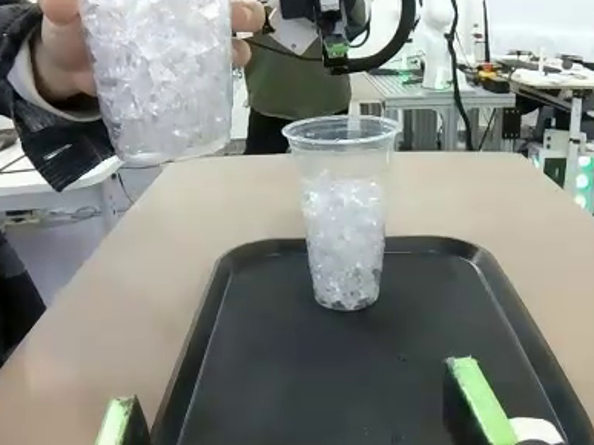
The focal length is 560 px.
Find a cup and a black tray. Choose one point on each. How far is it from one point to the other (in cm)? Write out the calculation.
Cup: at (343, 152), depth ≈ 39.1 cm
Black tray: at (298, 416), depth ≈ 34.1 cm
Offset in the image plane ≈ 17.7 cm
Depth offset = 39.1 − 34.1 = 5.0 cm
Straight-line distance = √(offset in the image plane² + depth offset²) = √(17.7² + 5.0²) = 18.4 cm
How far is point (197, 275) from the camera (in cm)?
53.0
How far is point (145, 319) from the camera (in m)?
0.46
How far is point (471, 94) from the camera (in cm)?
220.9
